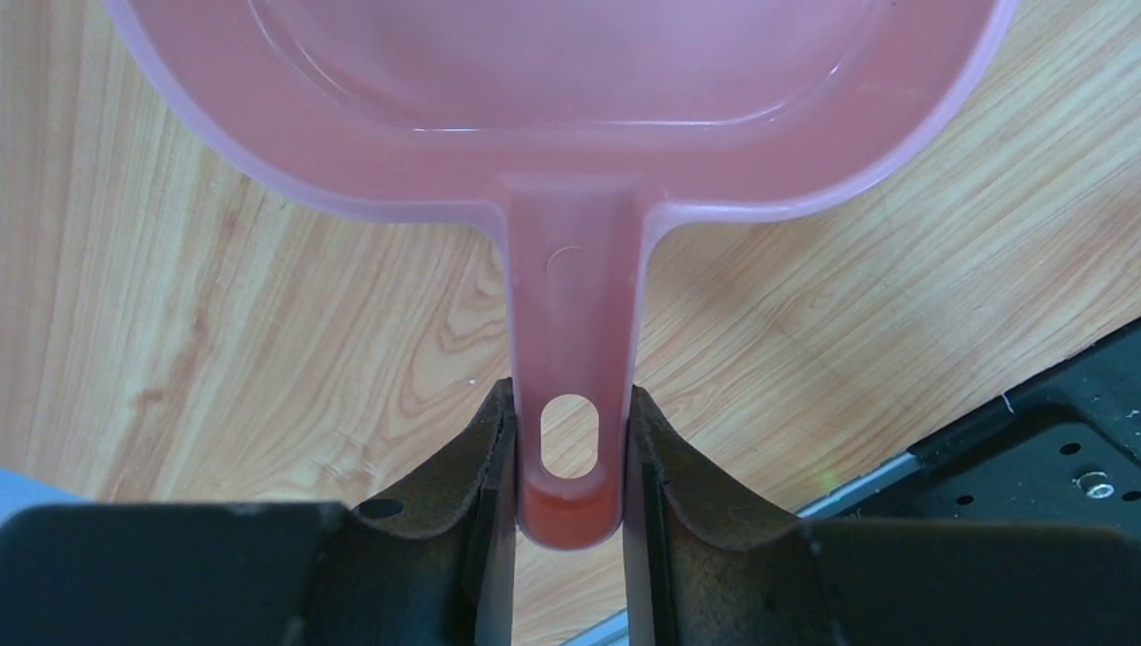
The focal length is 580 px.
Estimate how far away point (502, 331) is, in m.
0.208
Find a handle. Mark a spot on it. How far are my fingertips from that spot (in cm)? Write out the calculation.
Where the fingertips would meet: pixel (575, 396), depth ≈ 14.9 cm
Handle: pixel (576, 236), depth ≈ 10.6 cm
Forward = object depth − fingertip depth = 10.6 − 14.9 = -4.3 cm
Right of the fingertips ≈ 0.1 cm
Down from the fingertips ≈ -3.4 cm
Distance = √(forward² + right² + down²) = √((-4.3)² + 0.1² + (-3.4)²) = 5.5 cm
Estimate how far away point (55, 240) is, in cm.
20.0
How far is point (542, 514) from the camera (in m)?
0.125
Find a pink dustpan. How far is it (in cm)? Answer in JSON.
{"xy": [580, 124], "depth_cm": 12.3}
